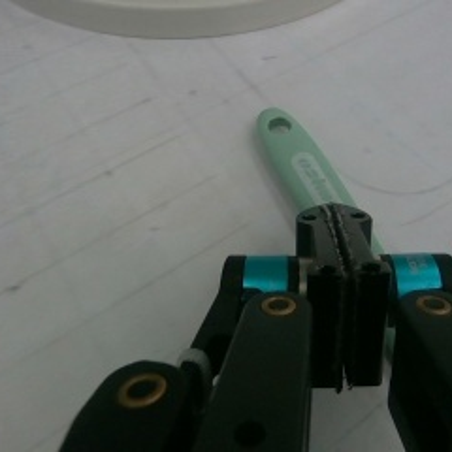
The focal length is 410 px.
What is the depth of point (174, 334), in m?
0.10
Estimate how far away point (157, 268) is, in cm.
10.8
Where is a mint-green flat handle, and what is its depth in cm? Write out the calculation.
Position in the image: (302, 166)
Edge pixels: (279, 180), (320, 151)
Apparent span = √((320 − 279)² + (180 − 151)²) = 50 px
Actual span ≈ 1.6 cm
Distance from the camera = focal length × actual span ÷ apparent span = 410 × 1.6 ÷ 50 = 13.1 cm
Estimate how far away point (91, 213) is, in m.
0.12
